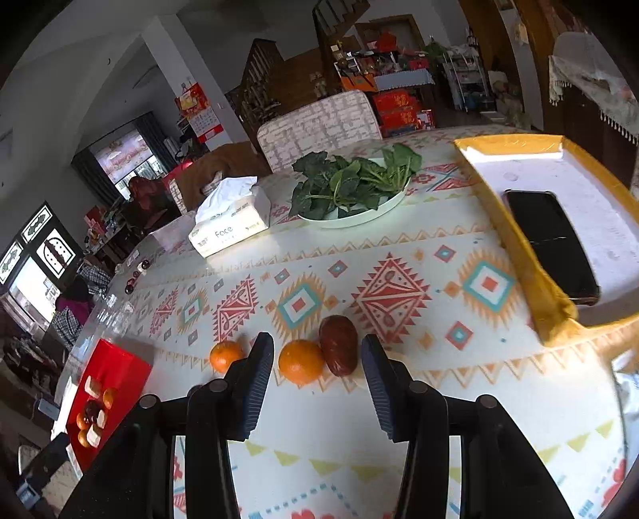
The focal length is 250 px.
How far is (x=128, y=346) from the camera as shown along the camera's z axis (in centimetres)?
34.6

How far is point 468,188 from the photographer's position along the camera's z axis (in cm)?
26.3

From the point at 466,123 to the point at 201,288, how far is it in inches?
123.61

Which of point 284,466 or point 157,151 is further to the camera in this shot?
point 157,151

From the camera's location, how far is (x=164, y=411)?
6.1 centimetres

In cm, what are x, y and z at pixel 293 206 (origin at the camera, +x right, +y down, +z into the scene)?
(-3.1, -9.8, 33.5)

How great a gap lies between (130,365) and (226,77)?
15.795 feet

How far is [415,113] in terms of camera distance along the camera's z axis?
64.09 inches

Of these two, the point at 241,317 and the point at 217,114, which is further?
the point at 217,114

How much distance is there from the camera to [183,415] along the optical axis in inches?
2.42

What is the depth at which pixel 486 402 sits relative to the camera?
61 millimetres

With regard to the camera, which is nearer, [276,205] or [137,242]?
[276,205]

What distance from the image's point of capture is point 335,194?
11.48 inches

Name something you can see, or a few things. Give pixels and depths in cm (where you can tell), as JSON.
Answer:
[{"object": "red date", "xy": [338, 350], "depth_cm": 16.7}, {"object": "black phone", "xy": [551, 244]}, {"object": "tissue pack", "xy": [232, 224], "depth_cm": 37.3}, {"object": "yellow tray", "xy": [531, 256]}]

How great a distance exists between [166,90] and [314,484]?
7.599 m

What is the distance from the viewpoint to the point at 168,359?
0.274m

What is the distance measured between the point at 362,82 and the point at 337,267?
8.173 feet

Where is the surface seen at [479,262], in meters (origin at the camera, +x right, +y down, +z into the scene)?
(0.151, -0.012, 0.190)
